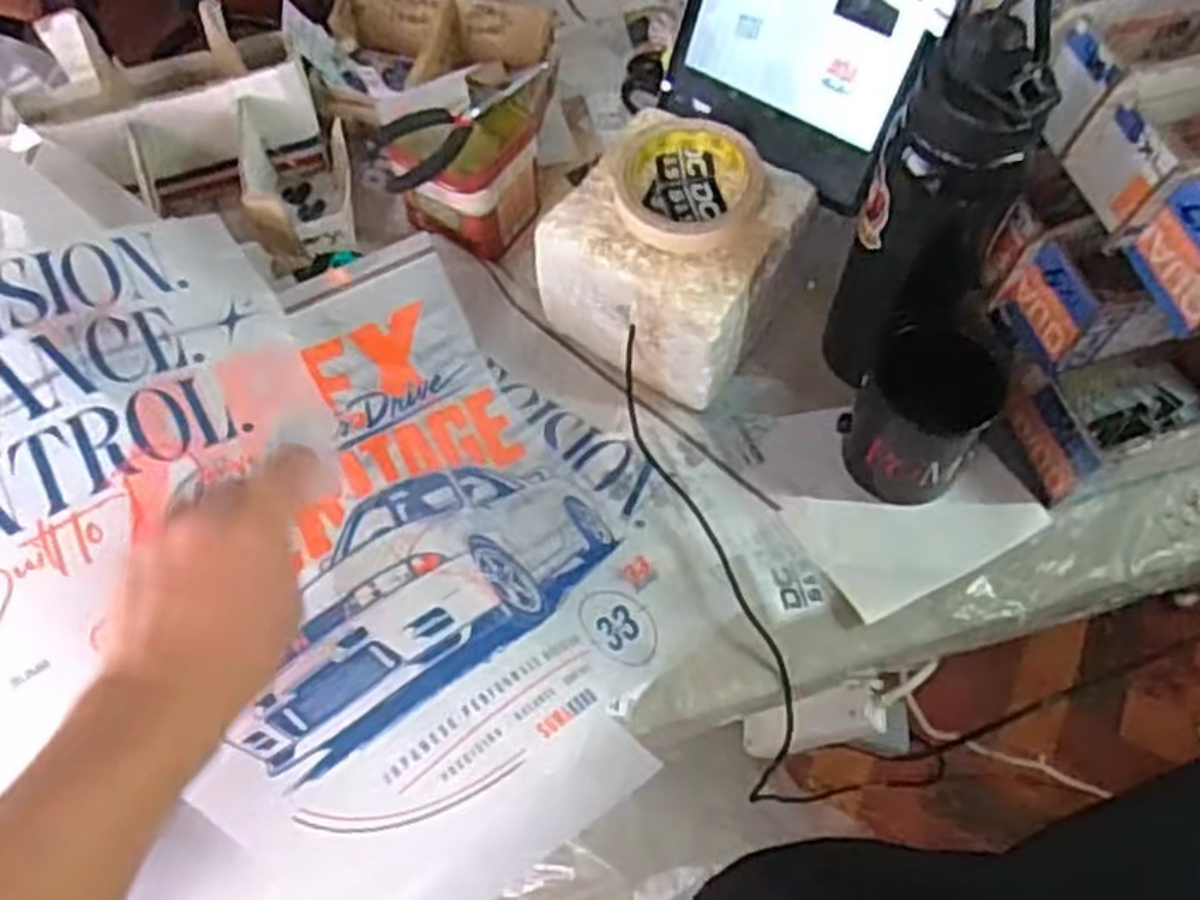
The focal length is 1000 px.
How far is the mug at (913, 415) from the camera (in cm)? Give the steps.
Endpoints: (964, 330), (875, 498)
Actual size ≈ 12.0 cm
Size in the image = √((964 - 875)² + (498 - 330)²) = 190 px
Distance from the camera = focal length × actual size / size in the image = 1000 × 12.0 / 190 = 63.2 cm
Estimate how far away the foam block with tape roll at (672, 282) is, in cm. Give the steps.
Endpoints: (737, 131), (594, 356)
Actual size ≈ 18.3 cm
Size in the image = √((737 - 594)² + (356 - 131)²) = 267 px
Distance from the camera = focal length × actual size / size in the image = 1000 × 18.3 / 267 = 68.5 cm
